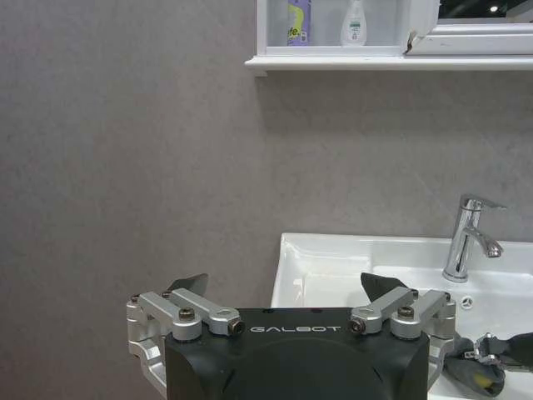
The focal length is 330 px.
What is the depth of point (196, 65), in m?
0.74
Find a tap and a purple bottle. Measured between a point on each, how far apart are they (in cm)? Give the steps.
Tap: at (467, 232), depth ~ 67.3 cm
Purple bottle: at (296, 39), depth ~ 63.2 cm
Gap across the image ~ 52.0 cm
Depth gap = 67.3 - 63.2 = 4.1 cm
Distance = sqrt(gap across the image**2 + depth gap**2) = sqrt(52.0**2 + 4.1**2) = 52.2 cm
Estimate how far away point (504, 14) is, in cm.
59.2
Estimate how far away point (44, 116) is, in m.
0.81
